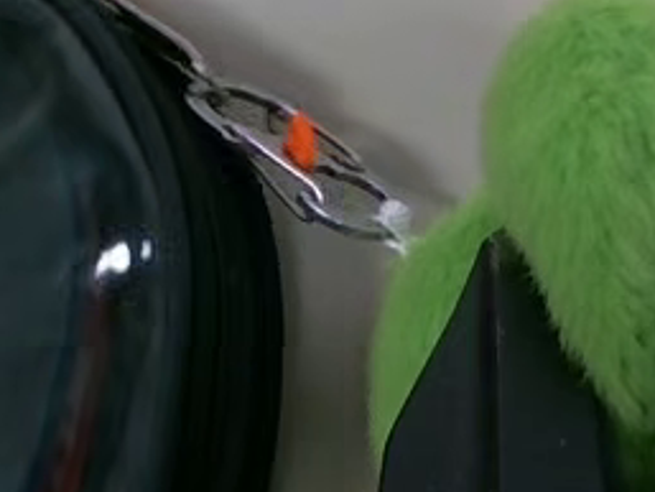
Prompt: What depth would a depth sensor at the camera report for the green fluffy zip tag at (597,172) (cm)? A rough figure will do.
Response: Approximately 7cm

